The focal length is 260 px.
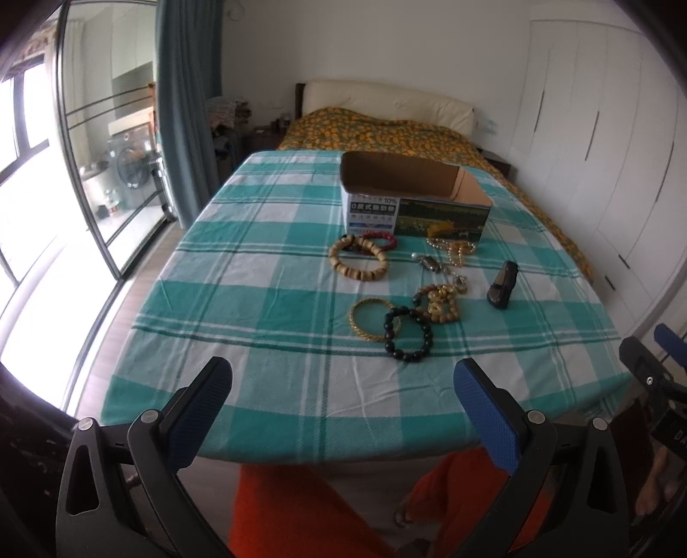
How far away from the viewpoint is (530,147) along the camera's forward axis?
6.463 ft

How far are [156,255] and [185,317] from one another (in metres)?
1.69

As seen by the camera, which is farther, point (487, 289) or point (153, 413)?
point (487, 289)

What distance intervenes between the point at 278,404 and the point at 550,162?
9.260ft

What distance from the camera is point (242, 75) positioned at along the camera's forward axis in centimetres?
186.3

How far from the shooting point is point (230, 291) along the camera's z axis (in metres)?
0.35

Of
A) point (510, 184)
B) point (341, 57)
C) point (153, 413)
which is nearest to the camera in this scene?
point (153, 413)

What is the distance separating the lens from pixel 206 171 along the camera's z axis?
1.73m

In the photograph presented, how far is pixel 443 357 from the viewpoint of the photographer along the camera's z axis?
296 mm

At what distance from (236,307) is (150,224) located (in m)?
2.02

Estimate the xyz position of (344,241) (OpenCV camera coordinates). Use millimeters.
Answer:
(5, -69, 416)

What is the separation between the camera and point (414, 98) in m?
1.94

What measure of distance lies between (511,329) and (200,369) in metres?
0.42

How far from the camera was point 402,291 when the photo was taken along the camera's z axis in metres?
0.38

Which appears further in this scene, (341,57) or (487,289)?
(341,57)

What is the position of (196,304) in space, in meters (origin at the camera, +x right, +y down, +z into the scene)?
(-0.202, 0.027, 0.331)

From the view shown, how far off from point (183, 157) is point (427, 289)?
182.1cm

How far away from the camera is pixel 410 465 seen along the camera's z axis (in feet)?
2.58

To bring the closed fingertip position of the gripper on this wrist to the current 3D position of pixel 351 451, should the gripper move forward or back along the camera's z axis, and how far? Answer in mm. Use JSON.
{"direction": "forward", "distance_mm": 85}

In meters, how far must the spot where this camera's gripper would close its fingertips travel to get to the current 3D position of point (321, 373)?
0.16

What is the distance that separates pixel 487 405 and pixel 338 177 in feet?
2.19

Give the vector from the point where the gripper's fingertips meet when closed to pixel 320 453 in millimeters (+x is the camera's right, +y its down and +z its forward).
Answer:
(-20, 124, 83)

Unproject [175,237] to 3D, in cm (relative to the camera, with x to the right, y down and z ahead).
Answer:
(-124.9, -35.5, 170.6)

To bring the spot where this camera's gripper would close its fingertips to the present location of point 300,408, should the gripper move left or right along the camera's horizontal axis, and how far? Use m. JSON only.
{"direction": "left", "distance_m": 0.041}

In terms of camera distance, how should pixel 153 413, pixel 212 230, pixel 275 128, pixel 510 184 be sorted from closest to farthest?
pixel 153 413 < pixel 212 230 < pixel 510 184 < pixel 275 128

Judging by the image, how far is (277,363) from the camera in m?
0.28

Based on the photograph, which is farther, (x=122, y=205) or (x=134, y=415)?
(x=122, y=205)
